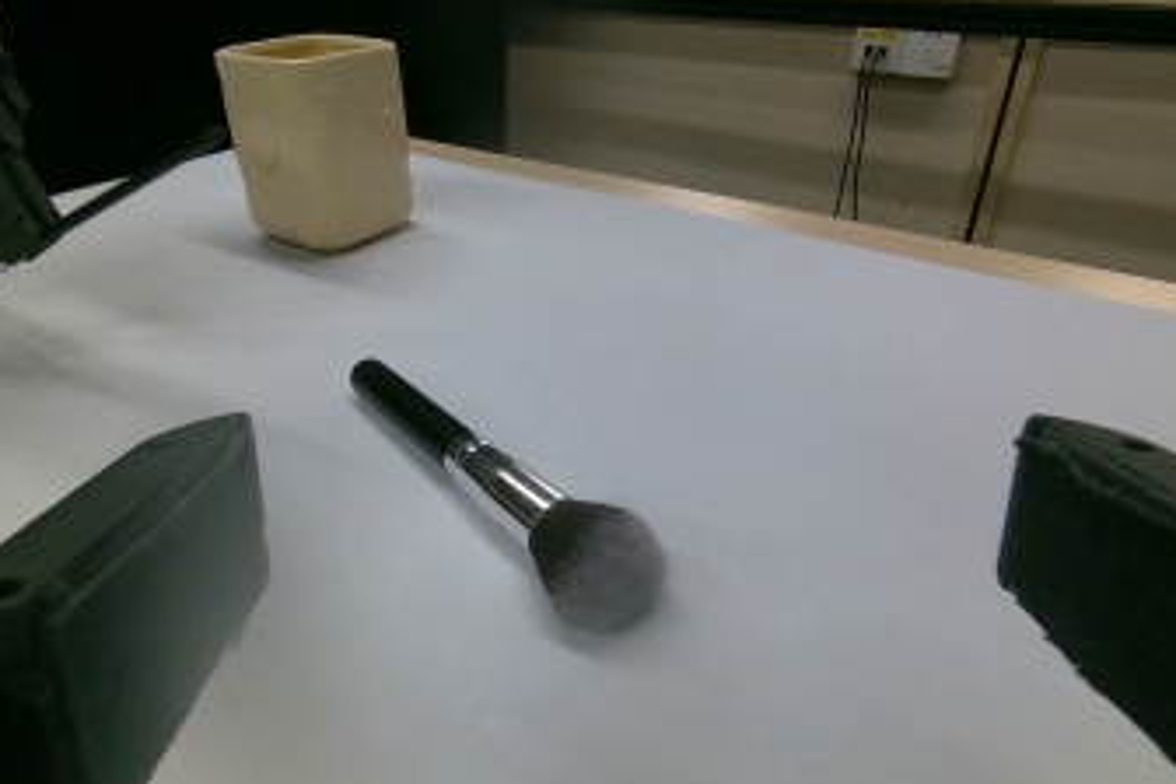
Width-wise, the cup comes in at 10 centimeters.
